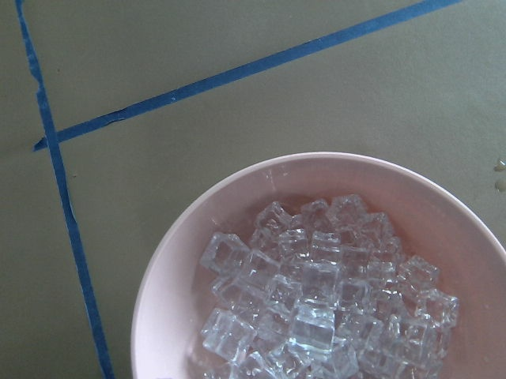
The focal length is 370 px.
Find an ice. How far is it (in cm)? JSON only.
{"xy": [229, 337], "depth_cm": 23.5}
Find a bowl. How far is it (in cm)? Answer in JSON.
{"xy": [438, 228], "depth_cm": 20.6}
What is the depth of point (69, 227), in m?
0.312
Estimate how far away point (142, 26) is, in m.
0.316
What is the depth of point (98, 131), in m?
0.315
